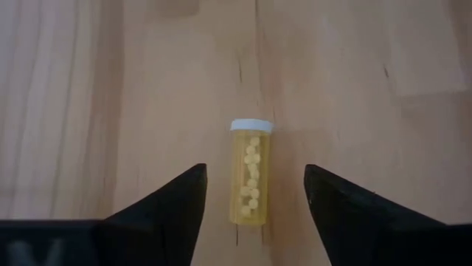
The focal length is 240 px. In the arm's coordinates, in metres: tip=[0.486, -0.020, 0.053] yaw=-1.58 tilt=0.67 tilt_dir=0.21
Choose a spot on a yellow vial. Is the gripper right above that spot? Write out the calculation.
Yellow vial: at (251, 130)
Where the gripper would land: (266, 186)
Offset right in the picture ≈ -0.007 m
Offset up in the picture ≈ 0.034 m
Picture right, in the arm's axes = (cos(yaw), sin(yaw)) = (cos(-1.58), sin(-1.58)) = (-0.009, -1.000)
Picture up, in the arm's axes = (-sin(yaw), cos(yaw)) = (1.000, -0.009)
Move = offset right × picture right + offset up × picture up = -0.007 × (-0.009, -1.000) + 0.034 × (1.000, -0.009) = (0.034, 0.007) m
Target = tip + move = (0.486, -0.020) + (0.034, 0.007) = (0.520, -0.013) m
Length of the move = √(0.034² + 0.007²) = 0.035 m
Lined up (within 0.02 m)? 0.035 ≥ 0.02, so no
